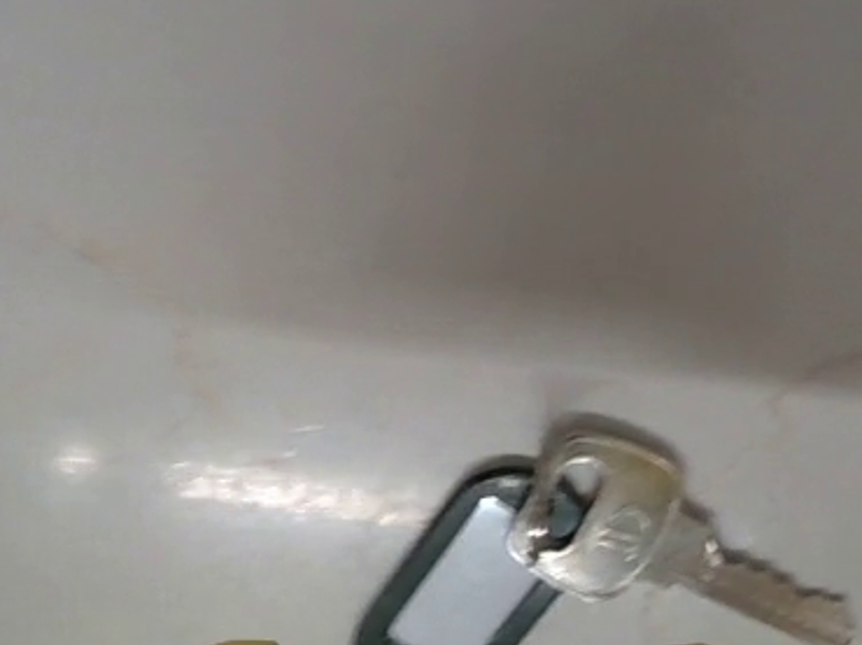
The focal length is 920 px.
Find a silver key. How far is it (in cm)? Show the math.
Location: (641, 532)
Endpoints: (534, 484), (850, 611)
Apparent size = √((850 - 534)² + (611 - 484)²) = 341 px
True size ≈ 5.0 cm
Distance = focal length × true size / apparent size = 920 × 5.0 / 341 = 13.5 cm
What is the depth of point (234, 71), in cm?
12.2
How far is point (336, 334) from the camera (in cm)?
13.2
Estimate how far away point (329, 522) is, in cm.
14.1
